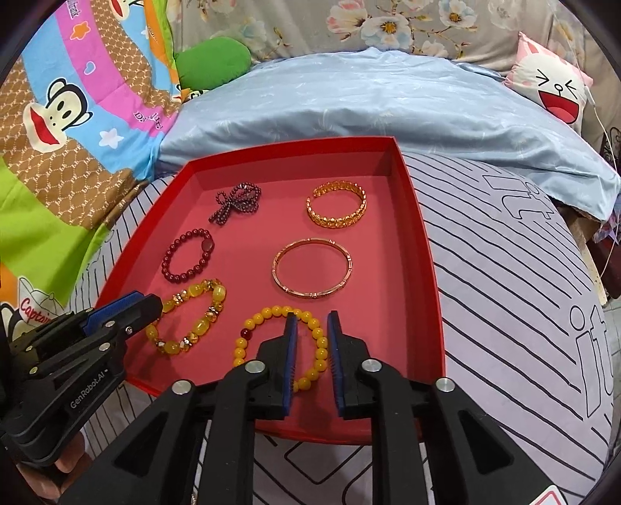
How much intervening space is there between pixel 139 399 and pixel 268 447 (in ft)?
0.381

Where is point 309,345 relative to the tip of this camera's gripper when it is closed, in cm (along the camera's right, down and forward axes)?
(-0.3, 1.7, 1.8)

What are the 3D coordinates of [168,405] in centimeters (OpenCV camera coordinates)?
(-4.4, 4.4, 5.5)

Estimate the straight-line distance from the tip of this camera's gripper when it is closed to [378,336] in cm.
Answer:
4.5

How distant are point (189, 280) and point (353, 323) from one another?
147 millimetres

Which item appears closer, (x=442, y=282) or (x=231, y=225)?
(x=442, y=282)

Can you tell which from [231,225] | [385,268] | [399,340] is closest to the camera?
[399,340]

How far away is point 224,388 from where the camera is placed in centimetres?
6.5

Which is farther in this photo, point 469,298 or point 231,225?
point 231,225

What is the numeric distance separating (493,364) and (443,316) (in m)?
0.052

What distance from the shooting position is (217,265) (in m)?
0.203

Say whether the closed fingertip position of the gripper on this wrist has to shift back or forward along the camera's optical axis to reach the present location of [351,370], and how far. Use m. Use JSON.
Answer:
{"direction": "back", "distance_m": 0.050}

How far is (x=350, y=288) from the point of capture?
169 mm

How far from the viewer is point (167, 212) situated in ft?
0.736

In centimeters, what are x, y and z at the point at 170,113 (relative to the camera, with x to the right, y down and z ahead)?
(-38.3, -39.9, 47.6)

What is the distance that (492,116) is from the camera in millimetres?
284

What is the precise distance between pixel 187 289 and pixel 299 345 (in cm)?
11.3

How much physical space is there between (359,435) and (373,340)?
61 millimetres

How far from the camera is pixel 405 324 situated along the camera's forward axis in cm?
14.4

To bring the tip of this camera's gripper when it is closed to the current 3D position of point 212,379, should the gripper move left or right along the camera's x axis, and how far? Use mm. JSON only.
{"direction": "left", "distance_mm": 70}

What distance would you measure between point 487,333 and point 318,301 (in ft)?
0.407

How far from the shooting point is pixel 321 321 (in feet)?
0.516

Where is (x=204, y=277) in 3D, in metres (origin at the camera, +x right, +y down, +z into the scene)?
(-0.094, 0.015, 0.197)

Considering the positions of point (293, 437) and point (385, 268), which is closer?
point (293, 437)

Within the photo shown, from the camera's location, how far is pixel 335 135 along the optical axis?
34.5 centimetres

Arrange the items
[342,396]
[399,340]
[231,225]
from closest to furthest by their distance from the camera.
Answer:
[342,396], [399,340], [231,225]

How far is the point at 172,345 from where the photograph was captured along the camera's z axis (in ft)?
0.504
